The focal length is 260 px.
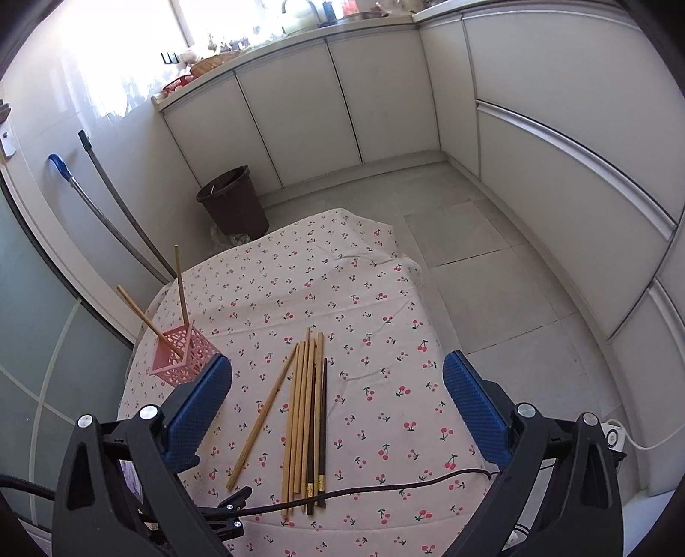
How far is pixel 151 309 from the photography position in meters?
0.585

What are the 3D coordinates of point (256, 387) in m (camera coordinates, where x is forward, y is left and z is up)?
(0.347, 0.118, -0.150)

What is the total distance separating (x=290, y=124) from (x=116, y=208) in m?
0.789

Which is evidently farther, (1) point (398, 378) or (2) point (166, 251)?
(2) point (166, 251)

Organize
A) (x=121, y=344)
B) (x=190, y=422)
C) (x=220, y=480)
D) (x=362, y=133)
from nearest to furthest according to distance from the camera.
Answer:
1. (x=190, y=422)
2. (x=220, y=480)
3. (x=121, y=344)
4. (x=362, y=133)

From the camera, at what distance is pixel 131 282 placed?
640 mm

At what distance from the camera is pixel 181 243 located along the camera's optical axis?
950 millimetres

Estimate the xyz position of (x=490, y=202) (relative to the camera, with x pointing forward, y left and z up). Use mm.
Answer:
(884, -606, 320)

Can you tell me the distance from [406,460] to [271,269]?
16.06 inches

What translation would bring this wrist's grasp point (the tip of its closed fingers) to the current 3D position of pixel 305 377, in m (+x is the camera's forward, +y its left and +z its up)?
(0.206, 0.045, -0.089)

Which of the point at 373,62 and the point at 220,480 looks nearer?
the point at 220,480

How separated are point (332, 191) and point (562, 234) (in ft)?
3.340

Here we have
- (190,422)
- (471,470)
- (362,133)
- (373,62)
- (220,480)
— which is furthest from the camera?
(362,133)

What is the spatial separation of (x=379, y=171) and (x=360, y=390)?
1145mm

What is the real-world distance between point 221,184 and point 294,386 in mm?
1072

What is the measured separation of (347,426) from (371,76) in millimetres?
1199

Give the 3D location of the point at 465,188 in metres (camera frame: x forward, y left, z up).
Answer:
(0.989, -0.550, 0.409)

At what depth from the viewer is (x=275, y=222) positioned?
46.75 inches

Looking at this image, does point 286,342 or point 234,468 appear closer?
point 234,468

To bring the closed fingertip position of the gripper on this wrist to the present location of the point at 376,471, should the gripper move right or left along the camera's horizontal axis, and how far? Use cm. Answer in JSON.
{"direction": "right", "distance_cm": 4.1}

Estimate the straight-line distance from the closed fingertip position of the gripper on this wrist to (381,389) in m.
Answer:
0.202

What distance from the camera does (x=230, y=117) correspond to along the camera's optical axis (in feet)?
3.046

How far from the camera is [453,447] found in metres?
0.224

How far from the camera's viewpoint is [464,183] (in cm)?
101.3

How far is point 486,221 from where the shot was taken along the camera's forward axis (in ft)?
2.686

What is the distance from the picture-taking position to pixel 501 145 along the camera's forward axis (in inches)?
24.06

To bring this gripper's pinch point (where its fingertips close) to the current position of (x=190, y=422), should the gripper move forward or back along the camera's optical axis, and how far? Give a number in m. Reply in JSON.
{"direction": "back", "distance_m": 0.058}
